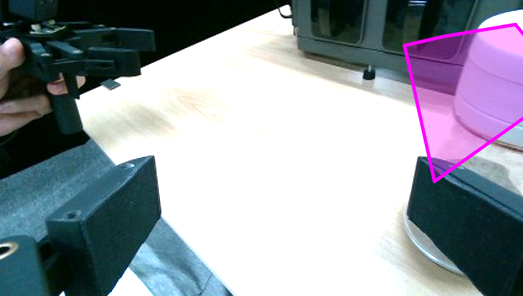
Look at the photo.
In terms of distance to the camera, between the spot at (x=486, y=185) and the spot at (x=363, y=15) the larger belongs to the spot at (x=363, y=15).
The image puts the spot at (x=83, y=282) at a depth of 0.062 m.
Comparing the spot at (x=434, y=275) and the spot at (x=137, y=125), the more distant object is the spot at (x=137, y=125).
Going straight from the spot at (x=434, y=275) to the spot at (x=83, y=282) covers 0.191 m.
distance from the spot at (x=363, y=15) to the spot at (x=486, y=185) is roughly 0.300 m
